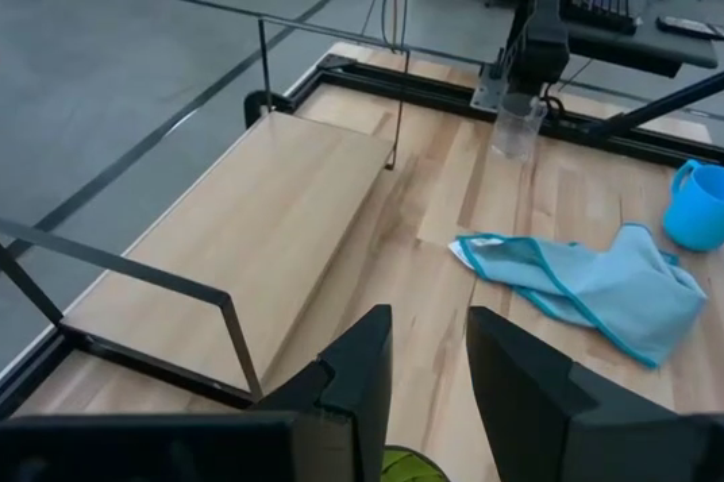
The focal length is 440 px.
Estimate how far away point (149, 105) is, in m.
2.47
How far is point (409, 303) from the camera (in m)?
0.52
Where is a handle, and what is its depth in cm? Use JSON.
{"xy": [692, 164], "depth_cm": 62.6}
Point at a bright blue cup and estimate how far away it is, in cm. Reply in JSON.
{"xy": [716, 201], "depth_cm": 56.5}
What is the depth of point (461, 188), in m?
0.68
